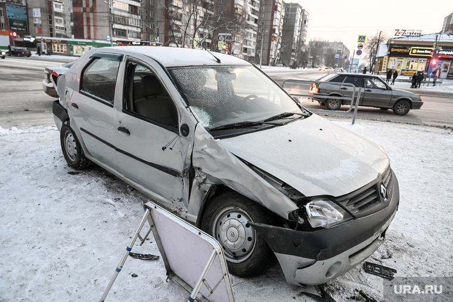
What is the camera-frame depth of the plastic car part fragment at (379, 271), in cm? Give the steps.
Opposite edges: (363, 265), (394, 275)
Real span across the view ~ 30.2 cm
Apparent span = sqrt((394 - 363)**2 + (275 - 265)**2) = 33 px
Focal length ~ 310 px
Distance = focal length * real span / apparent span = 310 * 30.2 / 33 = 283.7 cm
